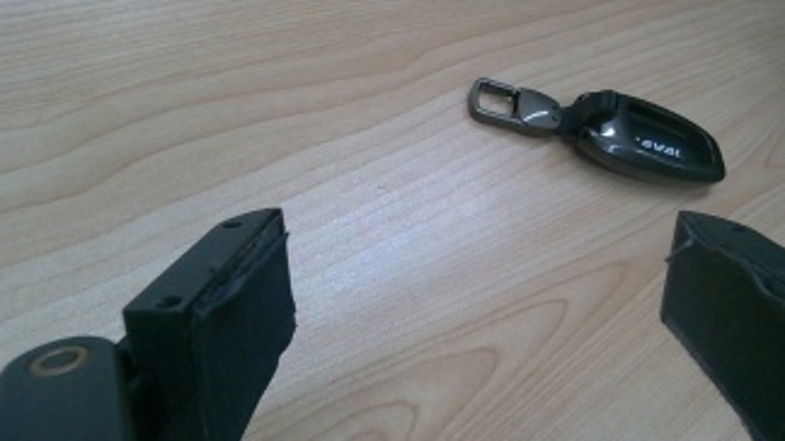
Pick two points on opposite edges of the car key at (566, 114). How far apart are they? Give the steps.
True span ≈ 13.1 cm
Edge pixels: (475, 84), (724, 167)
Span in the image = √((724 − 475)² + (167 − 84)²) = 262 px
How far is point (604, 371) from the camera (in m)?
0.204
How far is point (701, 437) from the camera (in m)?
0.209
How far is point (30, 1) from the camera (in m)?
0.178
